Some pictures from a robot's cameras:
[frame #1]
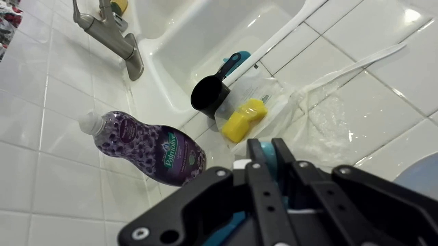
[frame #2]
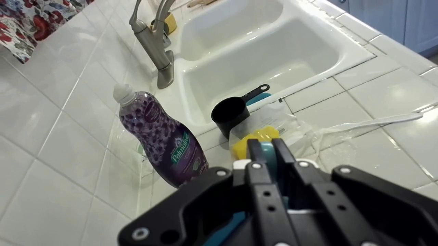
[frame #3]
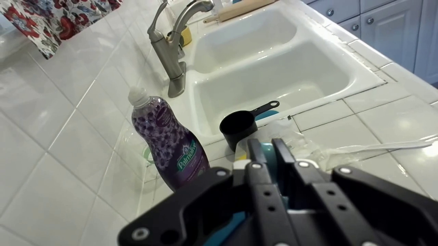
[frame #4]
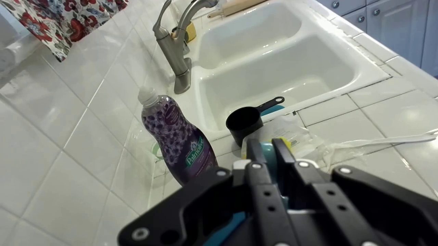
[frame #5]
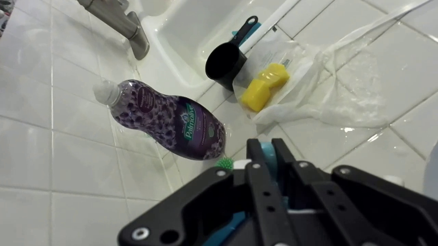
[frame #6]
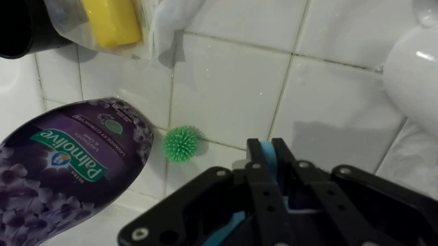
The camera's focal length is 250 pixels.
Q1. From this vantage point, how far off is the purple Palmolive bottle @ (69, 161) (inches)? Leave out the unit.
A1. 7.9

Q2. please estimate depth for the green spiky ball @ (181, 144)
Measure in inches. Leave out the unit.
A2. 10.3

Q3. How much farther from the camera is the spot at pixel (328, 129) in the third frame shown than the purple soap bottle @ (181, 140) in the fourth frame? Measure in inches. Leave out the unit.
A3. 2.9

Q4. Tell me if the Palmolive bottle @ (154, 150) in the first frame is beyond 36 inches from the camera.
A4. Nope

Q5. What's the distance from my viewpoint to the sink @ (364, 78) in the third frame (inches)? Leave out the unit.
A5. 22.6

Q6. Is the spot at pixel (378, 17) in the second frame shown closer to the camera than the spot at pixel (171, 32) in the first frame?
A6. Nope

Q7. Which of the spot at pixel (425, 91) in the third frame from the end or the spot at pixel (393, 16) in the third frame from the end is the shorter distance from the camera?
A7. spot at pixel (425, 91) in the third frame from the end

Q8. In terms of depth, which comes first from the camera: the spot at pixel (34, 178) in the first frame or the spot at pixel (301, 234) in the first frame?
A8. spot at pixel (301, 234) in the first frame

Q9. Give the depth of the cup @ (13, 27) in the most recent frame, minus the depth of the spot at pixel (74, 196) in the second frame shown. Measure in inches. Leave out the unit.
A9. -5.8

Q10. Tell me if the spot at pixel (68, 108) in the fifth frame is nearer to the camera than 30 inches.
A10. Yep

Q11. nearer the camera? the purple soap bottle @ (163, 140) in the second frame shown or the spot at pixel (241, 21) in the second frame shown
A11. purple soap bottle @ (163, 140) in the second frame shown

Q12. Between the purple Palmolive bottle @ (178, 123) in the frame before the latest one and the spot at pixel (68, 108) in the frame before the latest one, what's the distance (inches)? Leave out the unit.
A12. 8.8

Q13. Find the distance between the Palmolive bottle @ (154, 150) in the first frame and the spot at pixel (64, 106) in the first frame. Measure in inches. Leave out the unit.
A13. 10.6

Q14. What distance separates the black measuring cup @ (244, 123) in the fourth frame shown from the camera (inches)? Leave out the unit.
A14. 21.9

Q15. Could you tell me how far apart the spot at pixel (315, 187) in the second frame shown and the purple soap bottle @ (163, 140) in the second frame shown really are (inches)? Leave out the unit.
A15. 13.1

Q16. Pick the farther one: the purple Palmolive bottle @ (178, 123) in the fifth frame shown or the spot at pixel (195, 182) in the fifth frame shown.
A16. purple Palmolive bottle @ (178, 123) in the fifth frame shown

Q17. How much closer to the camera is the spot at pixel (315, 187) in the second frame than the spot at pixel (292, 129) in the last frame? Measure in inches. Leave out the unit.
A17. 6.1

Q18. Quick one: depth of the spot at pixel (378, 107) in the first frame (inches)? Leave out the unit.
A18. 14.1

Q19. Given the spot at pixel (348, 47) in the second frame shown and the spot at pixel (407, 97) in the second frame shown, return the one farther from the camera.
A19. spot at pixel (348, 47) in the second frame shown

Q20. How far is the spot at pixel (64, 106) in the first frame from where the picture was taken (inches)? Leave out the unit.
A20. 20.8

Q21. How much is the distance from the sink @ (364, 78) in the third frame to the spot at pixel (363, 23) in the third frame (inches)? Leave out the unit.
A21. 37.4

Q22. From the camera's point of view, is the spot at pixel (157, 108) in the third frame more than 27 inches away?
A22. Nope

